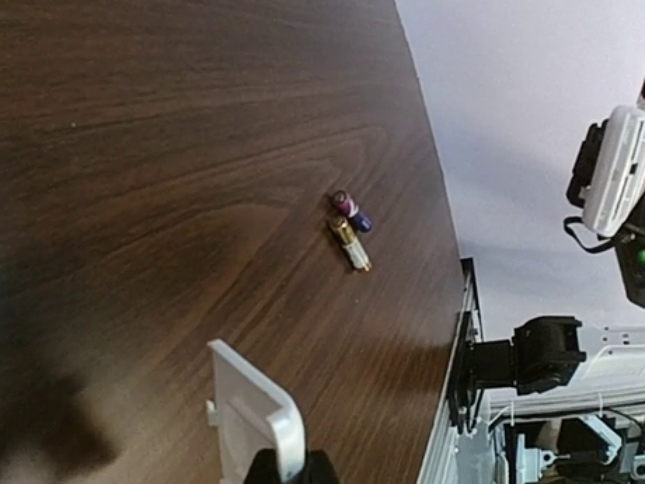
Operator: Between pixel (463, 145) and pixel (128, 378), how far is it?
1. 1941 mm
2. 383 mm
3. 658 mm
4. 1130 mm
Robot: 3. 658 mm
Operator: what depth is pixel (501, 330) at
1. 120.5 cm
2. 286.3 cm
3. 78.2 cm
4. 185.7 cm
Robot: 3. 78.2 cm
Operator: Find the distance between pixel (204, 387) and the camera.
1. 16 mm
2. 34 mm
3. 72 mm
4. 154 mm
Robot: 4. 154 mm
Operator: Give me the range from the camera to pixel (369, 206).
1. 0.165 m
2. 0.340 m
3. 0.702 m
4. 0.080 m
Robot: 2. 0.340 m
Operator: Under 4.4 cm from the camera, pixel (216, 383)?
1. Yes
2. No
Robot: 2. No
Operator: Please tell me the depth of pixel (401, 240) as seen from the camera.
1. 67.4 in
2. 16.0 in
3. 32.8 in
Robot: 2. 16.0 in
